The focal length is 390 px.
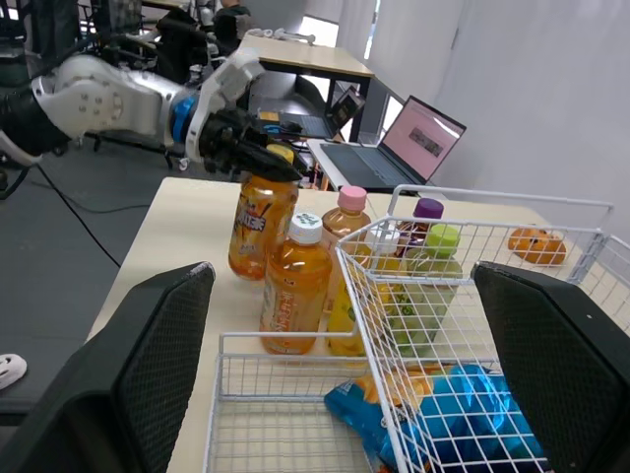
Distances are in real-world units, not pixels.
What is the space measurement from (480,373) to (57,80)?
44.9cm

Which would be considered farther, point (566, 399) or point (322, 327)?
point (322, 327)

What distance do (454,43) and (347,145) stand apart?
49.7 cm

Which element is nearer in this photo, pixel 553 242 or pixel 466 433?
pixel 466 433

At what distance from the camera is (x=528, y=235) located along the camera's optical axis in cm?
67.1

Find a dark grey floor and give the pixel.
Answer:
[59, 257]

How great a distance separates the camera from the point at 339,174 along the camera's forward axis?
106.2 centimetres

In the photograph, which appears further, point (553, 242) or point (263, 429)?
point (553, 242)

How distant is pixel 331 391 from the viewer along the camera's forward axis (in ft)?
1.217

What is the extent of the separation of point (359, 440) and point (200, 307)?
323mm

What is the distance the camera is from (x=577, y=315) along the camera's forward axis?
2.69 inches

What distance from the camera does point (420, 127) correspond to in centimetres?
115.8

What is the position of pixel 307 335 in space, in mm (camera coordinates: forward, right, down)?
(348, -6, 85)

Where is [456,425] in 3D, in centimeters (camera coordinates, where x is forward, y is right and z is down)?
(26.2, 9.8, 12.6)

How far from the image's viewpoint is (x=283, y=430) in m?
0.357

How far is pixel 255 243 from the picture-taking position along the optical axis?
435mm

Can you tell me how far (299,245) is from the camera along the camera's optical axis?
0.374 metres
